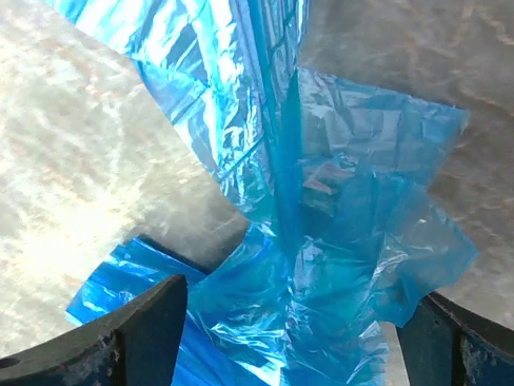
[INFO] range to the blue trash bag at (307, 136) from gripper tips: 5.3 cm
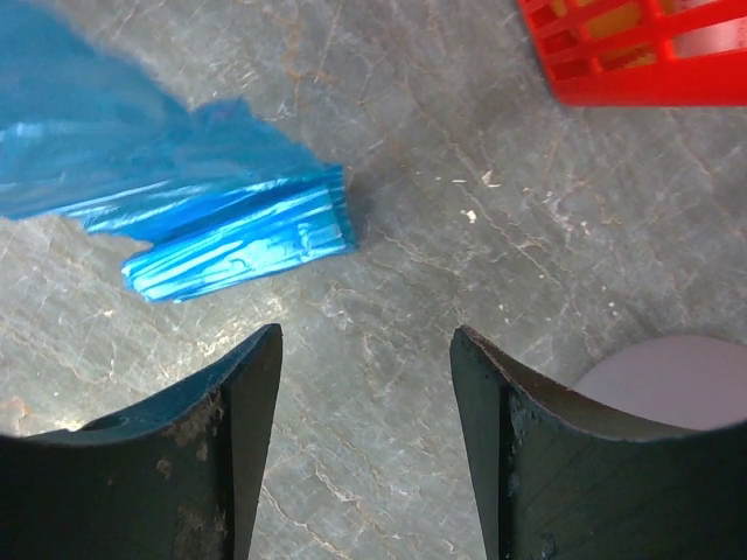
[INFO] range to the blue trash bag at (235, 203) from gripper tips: 12.8 cm
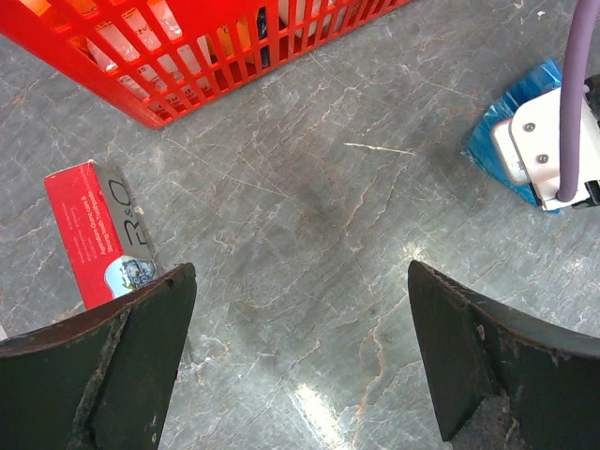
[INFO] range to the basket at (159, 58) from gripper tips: 19.0 cm
